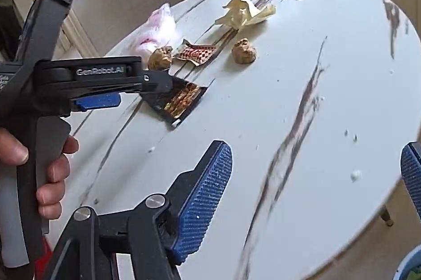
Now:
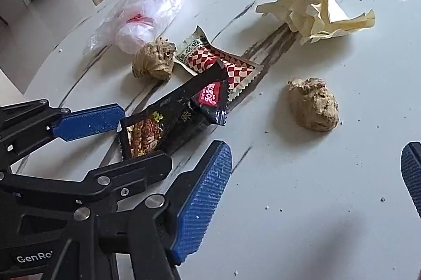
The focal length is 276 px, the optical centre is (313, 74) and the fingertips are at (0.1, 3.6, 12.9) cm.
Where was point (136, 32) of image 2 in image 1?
[147, 47]
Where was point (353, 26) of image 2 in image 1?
[264, 15]
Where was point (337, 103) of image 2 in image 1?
[254, 47]
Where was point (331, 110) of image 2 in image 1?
[250, 49]
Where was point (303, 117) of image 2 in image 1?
[238, 57]
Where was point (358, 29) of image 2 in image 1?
[267, 16]
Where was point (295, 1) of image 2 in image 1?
[233, 12]
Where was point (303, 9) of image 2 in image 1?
[237, 14]
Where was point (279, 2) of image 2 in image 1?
[226, 15]
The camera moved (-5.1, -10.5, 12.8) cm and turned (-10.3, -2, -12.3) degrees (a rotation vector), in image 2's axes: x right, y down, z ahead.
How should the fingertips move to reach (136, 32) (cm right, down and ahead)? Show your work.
Match in image 1: (147, 47)
Lens distortion: too large to triangulate
Estimated depth ≈ 18.7 cm
Right of the camera ≈ -14.2 cm
Down from the camera ≈ -3.4 cm
Offset = (right, down, depth) - fingertips = (-14.2, -3.4, 18.7) - (0.1, 3.6, 12.9) = (-14.3, -7.0, 5.8) cm
Between the fingers? no
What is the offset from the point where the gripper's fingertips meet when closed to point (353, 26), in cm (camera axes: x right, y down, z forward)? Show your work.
Match in image 1: (264, 15)
Lens distortion: small
Without the rotation = (264, 15) rotated by (10.3, 2, 12.3) degrees = (291, -48)
Disparity in y = -48 - 26 = -74 px
Pixels from centre = -48 - 74 = -122 px
Depth = (focal length · move down - pixels from centre · move ahead) / disparity = (276 · (-10.5) - (-122) · 12.8) / (-74) = (-2898 - (-1561.6)) / (-74) = -1336.4 / (-74) = 18.1 cm
Right of the camera = (x - centre x) · depth / focal length = (353 - 313) · 18.1 / 276 = 2.6 cm
Down from the camera = (y - centre y) · depth / focal length = (26 - 74) · 18.1 / 276 = -3.1 cm
Offset = (right, down, depth) - fingertips = (2.6, -3.1, 18.1) - (0.1, 3.6, 12.9) = (2.5, -6.7, 5.2) cm
Between the fingers? no
